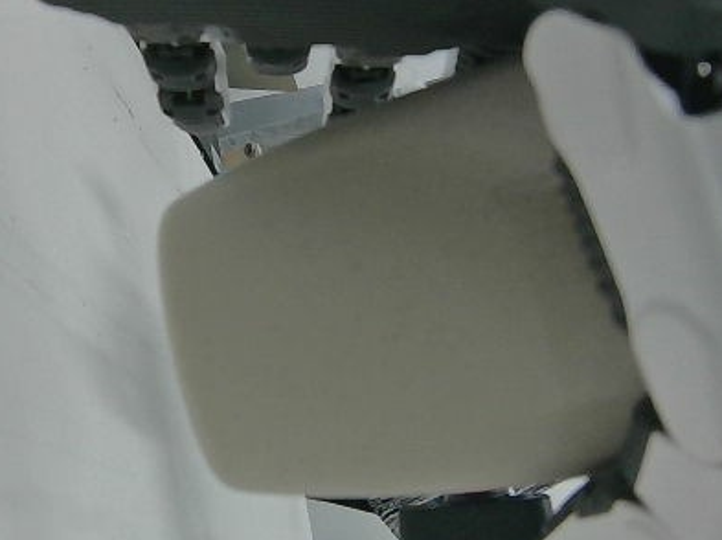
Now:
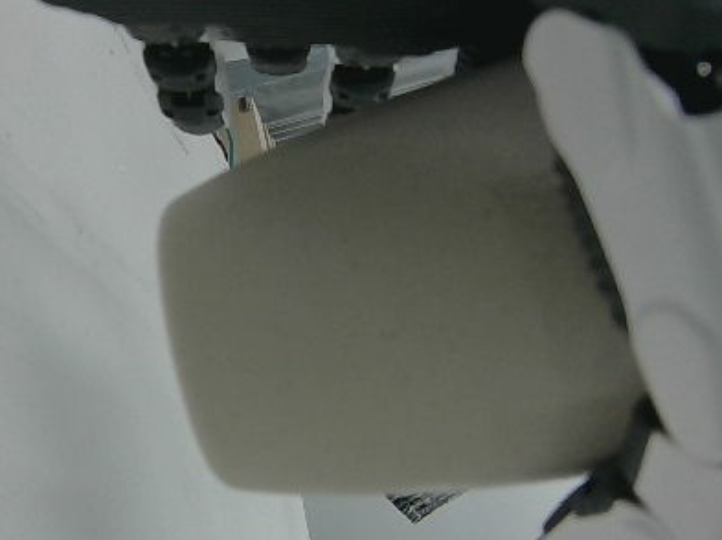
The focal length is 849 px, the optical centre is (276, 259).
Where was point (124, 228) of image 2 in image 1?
[128, 294]
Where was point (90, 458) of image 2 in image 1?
[95, 530]
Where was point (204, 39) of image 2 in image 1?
on the gripper
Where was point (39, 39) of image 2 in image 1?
[43, 119]
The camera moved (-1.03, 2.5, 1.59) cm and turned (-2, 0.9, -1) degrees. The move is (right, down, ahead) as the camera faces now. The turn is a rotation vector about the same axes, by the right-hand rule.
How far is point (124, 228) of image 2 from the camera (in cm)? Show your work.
In image 1: (128, 294)
Lens distortion: small
With the camera's turn undone = (128, 294) rotated by (2, -0.9, 1) degrees = (114, 262)
Parallax in y = 262 - 228 = 34 px
Pixels from centre = 262 - 259 = 3 px
Depth = (focal length × move down - pixels from centre × move ahead) / parallax = (849 × 2.5 - 3 × 1.59) / 34 = (2122.5 - 4.77) / 34 = 2117.73 / 34 = 62.3 cm
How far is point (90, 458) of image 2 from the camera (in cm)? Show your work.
In image 1: (95, 530)
Lens distortion: small
With the camera's turn undone = (95, 530) rotated by (2, -0.9, 1) degrees = (79, 495)
Parallax in y = 495 - 458 = 37 px
Pixels from centre = 495 - 259 = 236 px
Depth = (focal length × move down - pixels from centre × move ahead) / parallax = (849 × 2.5 - 236 × 1.59) / 37 = (2122.5 - 375.24) / 37 = 1747.26 / 37 = 47.2 cm
